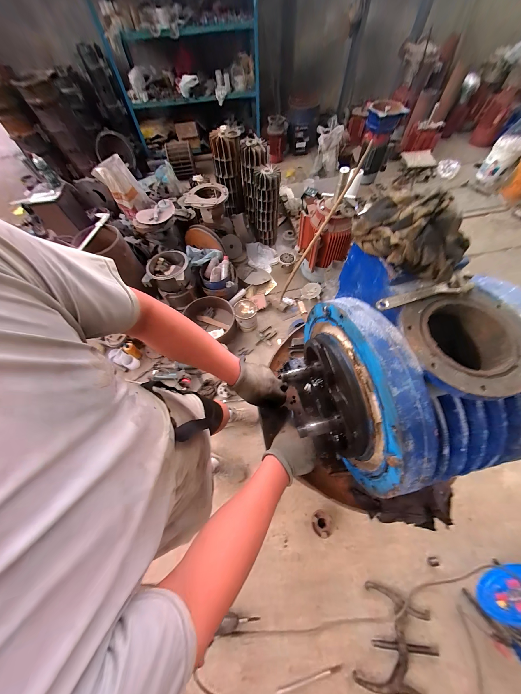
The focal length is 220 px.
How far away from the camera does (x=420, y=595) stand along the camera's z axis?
1.146 meters

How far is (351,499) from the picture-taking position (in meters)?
0.546

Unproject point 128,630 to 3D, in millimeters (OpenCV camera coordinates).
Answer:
(-128, 275, 213)

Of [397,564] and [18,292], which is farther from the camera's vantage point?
[397,564]

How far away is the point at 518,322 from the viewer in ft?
0.983

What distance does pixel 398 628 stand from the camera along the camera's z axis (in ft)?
3.648

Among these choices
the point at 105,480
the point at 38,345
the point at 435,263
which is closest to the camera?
the point at 38,345

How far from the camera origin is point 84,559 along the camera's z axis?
0.630ft

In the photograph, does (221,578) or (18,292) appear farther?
(221,578)

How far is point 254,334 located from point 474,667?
2173mm

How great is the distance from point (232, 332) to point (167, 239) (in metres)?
1.032

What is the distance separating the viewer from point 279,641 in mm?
1094

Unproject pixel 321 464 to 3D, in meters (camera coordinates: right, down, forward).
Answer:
(0.162, 0.315, 0.587)

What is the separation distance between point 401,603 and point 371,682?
0.351m

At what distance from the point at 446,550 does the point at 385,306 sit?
1.720m

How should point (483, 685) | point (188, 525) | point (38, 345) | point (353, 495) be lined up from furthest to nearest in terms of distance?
point (483, 685), point (353, 495), point (188, 525), point (38, 345)

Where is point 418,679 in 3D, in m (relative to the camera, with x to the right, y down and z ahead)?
(0.765, 1.614, 1.067)

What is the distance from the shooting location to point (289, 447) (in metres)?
0.469

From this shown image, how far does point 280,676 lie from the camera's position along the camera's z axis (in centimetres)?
104.6

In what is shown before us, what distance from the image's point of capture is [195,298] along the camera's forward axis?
1896 mm

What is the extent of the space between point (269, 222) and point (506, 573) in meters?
2.693

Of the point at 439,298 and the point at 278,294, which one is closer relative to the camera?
the point at 439,298

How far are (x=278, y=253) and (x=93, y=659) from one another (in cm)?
244.8
